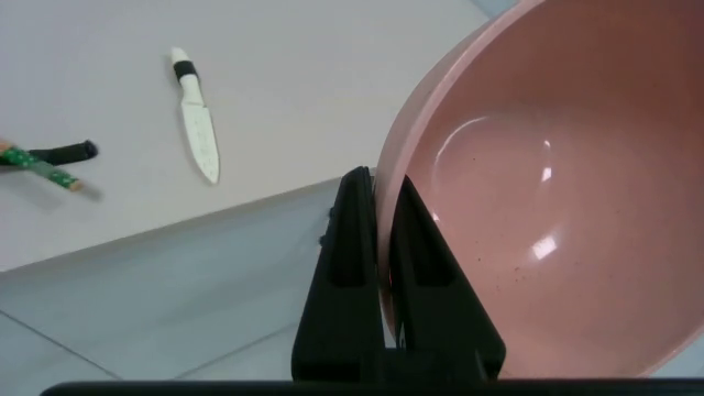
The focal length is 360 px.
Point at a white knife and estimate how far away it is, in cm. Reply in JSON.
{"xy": [196, 114], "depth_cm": 37.9}
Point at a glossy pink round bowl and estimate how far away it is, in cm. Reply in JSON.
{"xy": [543, 144], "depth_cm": 15.7}
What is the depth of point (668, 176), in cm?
14.5
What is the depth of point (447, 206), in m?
0.156
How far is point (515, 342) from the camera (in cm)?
14.6
